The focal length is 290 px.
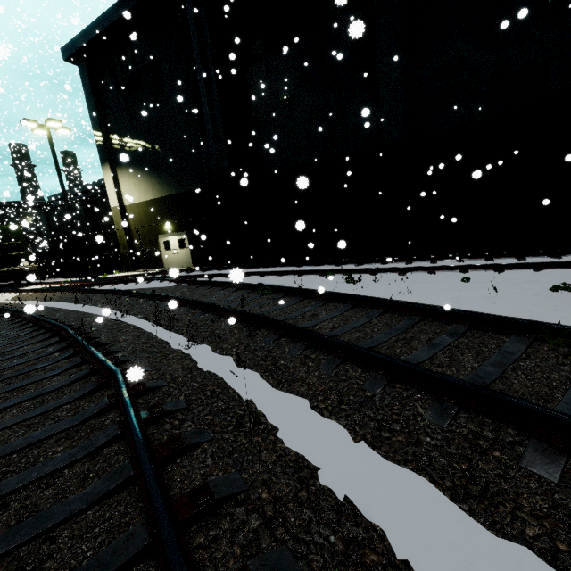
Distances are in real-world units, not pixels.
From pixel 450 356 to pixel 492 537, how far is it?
2.33 meters

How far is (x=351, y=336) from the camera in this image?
485 centimetres

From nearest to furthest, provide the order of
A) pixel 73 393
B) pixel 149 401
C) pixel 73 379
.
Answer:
pixel 149 401
pixel 73 393
pixel 73 379

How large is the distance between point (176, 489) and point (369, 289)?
7027 mm

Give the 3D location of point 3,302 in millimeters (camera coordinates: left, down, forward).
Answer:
(13994, 862, 14148)

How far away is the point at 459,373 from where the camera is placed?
342 cm

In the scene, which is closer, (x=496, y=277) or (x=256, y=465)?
(x=256, y=465)

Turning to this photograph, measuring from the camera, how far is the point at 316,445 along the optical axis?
269cm

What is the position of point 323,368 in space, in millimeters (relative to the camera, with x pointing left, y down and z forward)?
(-519, 1130, 3910)

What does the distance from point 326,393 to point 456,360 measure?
5.83ft

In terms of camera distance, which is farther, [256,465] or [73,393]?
[73,393]

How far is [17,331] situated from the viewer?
311 inches

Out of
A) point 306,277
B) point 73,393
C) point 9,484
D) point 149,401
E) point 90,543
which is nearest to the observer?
point 90,543

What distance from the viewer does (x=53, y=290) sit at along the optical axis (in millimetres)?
14742

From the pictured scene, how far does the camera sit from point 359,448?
2.61 metres

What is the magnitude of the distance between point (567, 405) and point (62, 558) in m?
4.24

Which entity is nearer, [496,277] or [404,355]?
[404,355]

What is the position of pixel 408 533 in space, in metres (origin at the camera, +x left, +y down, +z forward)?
(-0.80, 1.62, 1.87)

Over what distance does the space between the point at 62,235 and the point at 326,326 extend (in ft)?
117

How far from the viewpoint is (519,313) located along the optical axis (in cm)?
524

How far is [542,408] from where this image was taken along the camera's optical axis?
2332 mm

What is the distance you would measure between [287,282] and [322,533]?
876 cm

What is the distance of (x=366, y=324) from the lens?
5.34 meters
